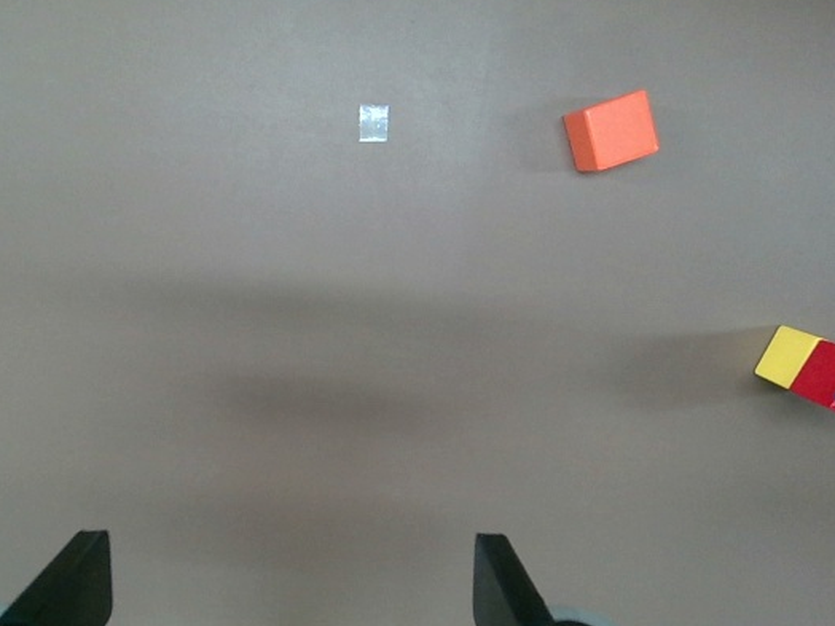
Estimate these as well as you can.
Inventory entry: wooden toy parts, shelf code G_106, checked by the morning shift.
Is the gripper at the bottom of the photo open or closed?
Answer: It is open.
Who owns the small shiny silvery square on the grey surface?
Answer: Can't tell from the photo.
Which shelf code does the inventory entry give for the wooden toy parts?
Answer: The shelf code given is G_106.
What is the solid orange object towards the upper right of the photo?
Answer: It is a small orange block.
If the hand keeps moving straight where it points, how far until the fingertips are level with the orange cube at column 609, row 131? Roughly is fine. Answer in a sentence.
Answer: In the pointing direction, the distance still to close between the jaws and the orange cube at column 609, row 131 is 33 cm.
